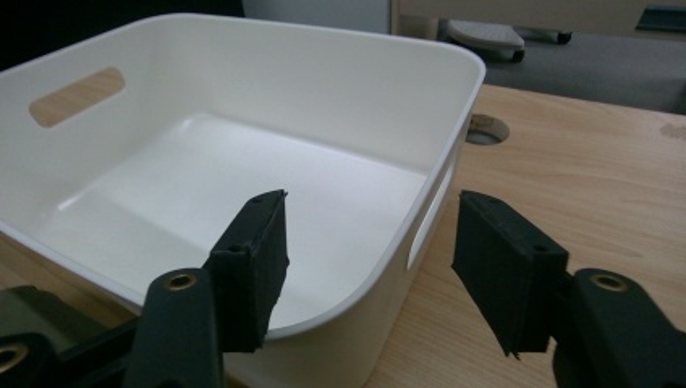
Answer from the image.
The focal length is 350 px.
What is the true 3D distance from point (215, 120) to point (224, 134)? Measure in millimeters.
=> 31 mm
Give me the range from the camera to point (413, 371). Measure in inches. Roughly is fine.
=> 7 in
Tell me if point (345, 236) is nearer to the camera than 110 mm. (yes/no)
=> No
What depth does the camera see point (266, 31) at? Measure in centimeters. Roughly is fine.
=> 27 cm
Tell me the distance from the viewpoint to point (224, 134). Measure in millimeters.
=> 327 mm
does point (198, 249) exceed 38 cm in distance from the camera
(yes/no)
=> No
